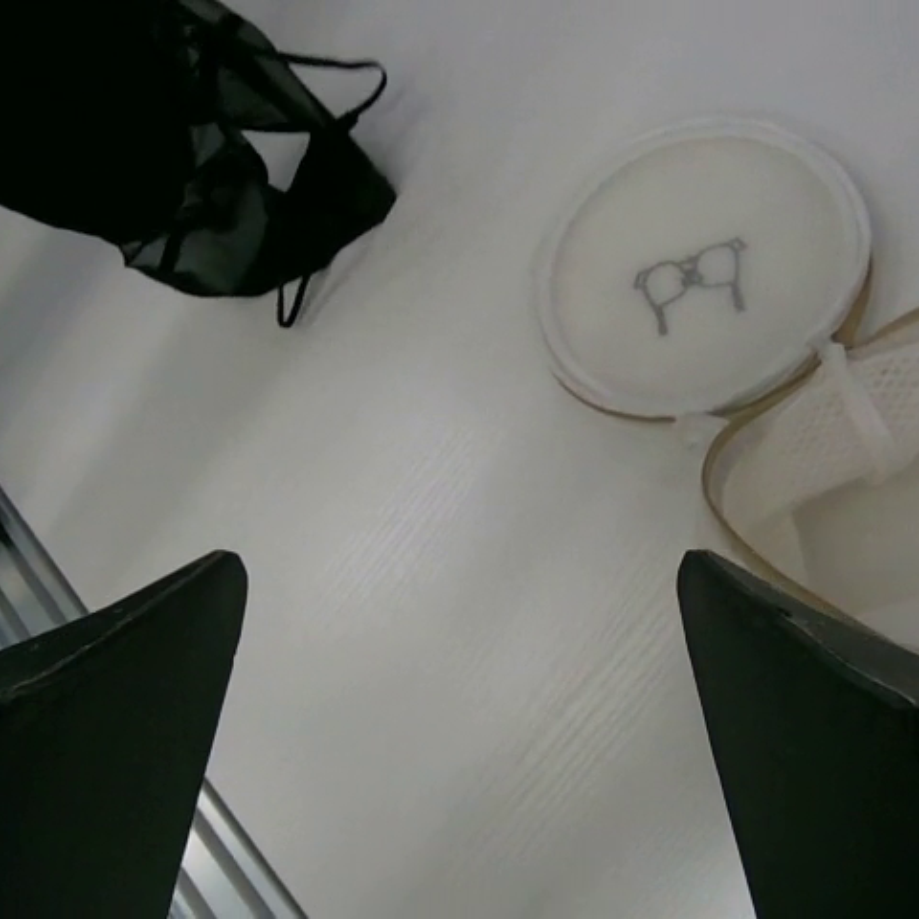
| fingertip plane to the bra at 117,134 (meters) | 0.283 |
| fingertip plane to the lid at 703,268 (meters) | 0.232 |
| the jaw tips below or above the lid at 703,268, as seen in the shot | below |
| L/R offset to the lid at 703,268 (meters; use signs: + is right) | 0.116 |
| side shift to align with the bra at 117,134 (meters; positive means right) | -0.174 |
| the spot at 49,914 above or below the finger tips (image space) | below |
